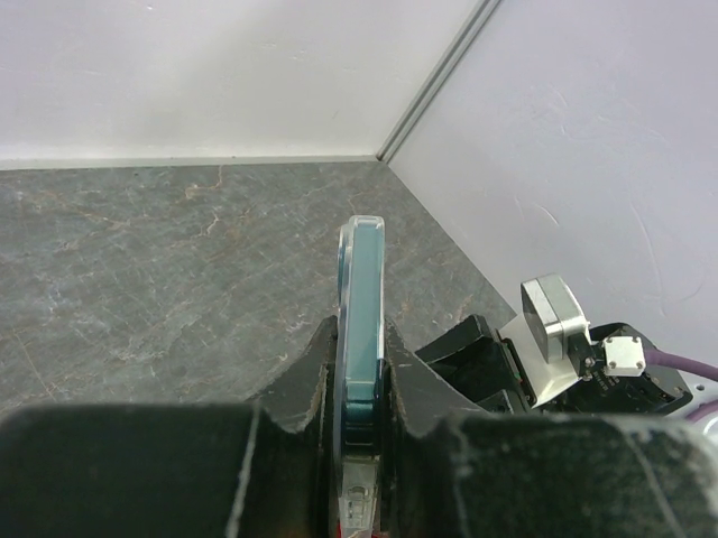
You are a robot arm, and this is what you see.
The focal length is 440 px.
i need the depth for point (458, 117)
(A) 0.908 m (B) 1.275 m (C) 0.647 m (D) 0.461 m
(A)
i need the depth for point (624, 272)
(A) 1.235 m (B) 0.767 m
(B)
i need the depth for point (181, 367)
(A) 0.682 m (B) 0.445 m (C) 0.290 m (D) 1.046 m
(B)
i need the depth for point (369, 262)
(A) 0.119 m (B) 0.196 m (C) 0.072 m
(A)
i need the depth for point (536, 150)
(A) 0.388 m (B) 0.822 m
(B)
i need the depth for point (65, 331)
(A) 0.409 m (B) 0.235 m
(A)
